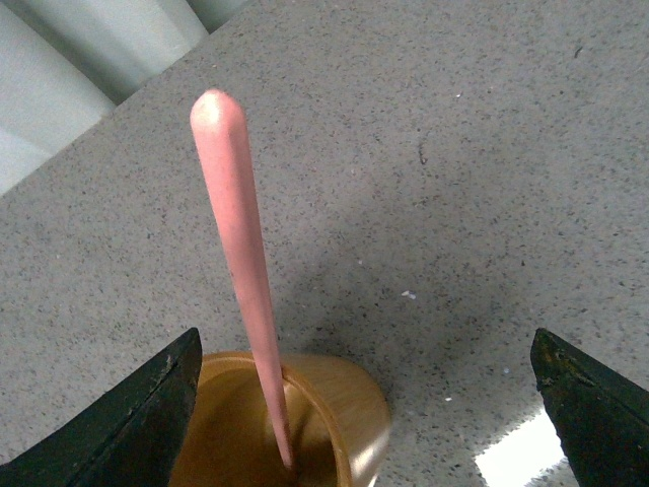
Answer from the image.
Where in the image do you see a pink-red chopstick, and how far from the camera (in meters)? If it isn't there, say "not visible".
240,247, 0.073 meters

Give the pixel coordinates of the holder. If it isn't there, say "not visible".
335,416

